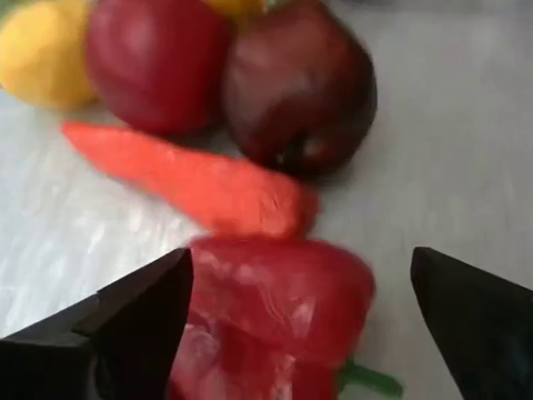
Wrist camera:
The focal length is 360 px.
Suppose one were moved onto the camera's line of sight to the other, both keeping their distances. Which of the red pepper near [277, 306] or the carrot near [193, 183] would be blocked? the carrot
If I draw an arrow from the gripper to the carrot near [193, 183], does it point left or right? left
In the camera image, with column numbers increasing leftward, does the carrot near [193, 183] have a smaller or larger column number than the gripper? larger
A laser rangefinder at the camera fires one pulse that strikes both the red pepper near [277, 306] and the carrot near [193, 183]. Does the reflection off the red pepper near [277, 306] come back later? no
